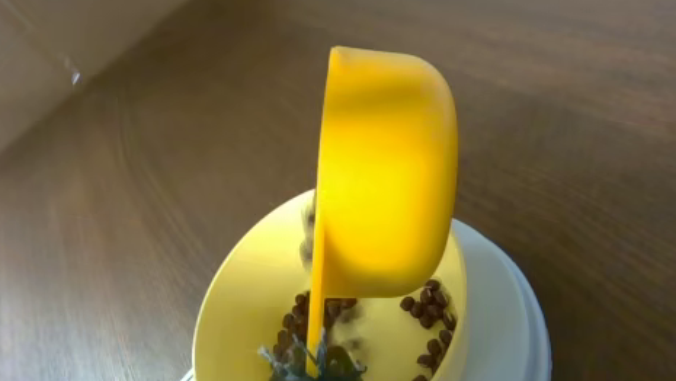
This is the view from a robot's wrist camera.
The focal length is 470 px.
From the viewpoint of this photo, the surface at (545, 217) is 263 mm away.
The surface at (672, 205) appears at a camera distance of 237 mm.
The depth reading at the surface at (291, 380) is 75 mm.
